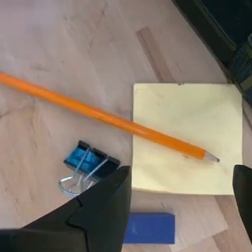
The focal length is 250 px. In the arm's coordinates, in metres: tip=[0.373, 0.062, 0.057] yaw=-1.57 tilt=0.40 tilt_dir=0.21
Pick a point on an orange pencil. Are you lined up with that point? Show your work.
Orange pencil: at (92, 113)
Spot straight below the gripper: (187, 166)
Offset right in the picture ≈ -0.066 m
Offset up in the picture ≈ 0.036 m
Picture right, in the arm's axes = (cos(yaw), sin(yaw)) = (cos(-1.57), sin(-1.57)) = (0.001, -1.000)
Picture up, in the arm's axes = (-sin(yaw), cos(yaw)) = (1.000, 0.001)
Move = offset right × picture right + offset up × picture up = -0.066 × (0.001, -1.000) + 0.036 × (1.000, 0.001) = (0.036, 0.066) m
Goal = tip + move = (0.373, 0.062) + (0.036, 0.066) = (0.409, 0.128) m
Distance to move = √(0.036² + 0.066²) = 0.075 m
Lined up (within 0.02 m)? 0.075 ≥ 0.02, so no
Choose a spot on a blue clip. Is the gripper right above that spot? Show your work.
Blue clip: at (83, 162)
Spot straight below the gripper: (187, 166)
Offset right in the picture ≈ -0.070 m
Offset up in the picture ≈ 0.002 m
Picture right, in the arm's axes = (cos(yaw), sin(yaw)) = (cos(-1.57), sin(-1.57)) = (0.001, -1.000)
Picture up, in the arm's axes = (-sin(yaw), cos(yaw)) = (1.000, 0.001)
Move = offset right × picture right + offset up × picture up = -0.070 × (0.001, -1.000) + 0.002 × (1.000, 0.001) = (0.002, 0.070) m
Goal = tip + move = (0.373, 0.062) + (0.002, 0.070) = (0.375, 0.132) m
Distance to move = √(0.002² + 0.070²) = 0.070 m
Lined up (within 0.02 m)? 0.070 ≥ 0.02, so no
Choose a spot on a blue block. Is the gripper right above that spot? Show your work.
Blue block: at (148, 228)
Spot straight below the gripper: (187, 166)
Offset right in the picture ≈ -0.026 m
Offset up in the picture ≈ -0.042 m
Picture right, in the arm's axes = (cos(yaw), sin(yaw)) = (cos(-1.57), sin(-1.57)) = (0.001, -1.000)
Picture up, in the arm's axes = (-sin(yaw), cos(yaw)) = (1.000, 0.001)
Move = offset right × picture right + offset up × picture up = -0.026 × (0.001, -1.000) + (-0.042) × (1.000, 0.001) = (-0.042, 0.026) m
Goal = tip + move = (0.373, 0.062) + (-0.042, 0.026) = (0.331, 0.088) m
Distance to move = √((-0.042)² + 0.026²) = 0.049 m
Lined up (within 0.02 m)? 0.049 ≥ 0.02, so no
